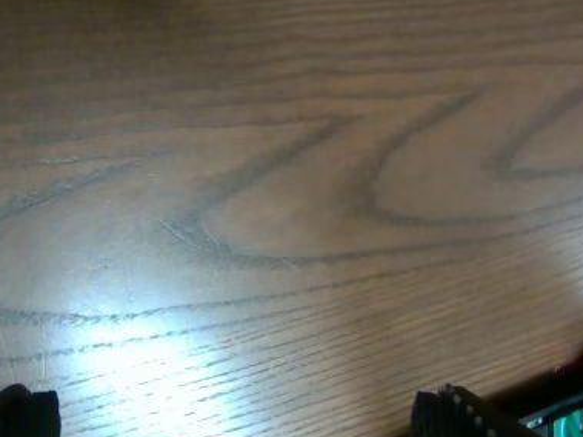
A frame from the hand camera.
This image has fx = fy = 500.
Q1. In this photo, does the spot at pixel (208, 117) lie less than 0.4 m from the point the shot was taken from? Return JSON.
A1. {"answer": true}

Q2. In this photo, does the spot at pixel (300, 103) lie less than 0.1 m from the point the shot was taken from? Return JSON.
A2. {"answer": false}

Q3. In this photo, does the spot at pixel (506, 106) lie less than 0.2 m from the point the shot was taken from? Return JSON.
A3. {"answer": false}

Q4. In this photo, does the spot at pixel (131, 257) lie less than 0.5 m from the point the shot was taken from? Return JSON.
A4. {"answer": true}

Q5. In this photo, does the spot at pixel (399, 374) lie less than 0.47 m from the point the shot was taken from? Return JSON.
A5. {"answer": true}

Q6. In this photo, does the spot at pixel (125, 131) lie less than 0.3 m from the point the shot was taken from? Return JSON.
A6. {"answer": true}

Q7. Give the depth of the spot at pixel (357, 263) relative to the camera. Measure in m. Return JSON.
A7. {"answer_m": 0.282}

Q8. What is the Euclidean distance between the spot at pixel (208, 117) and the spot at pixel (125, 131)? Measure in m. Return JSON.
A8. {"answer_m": 0.039}

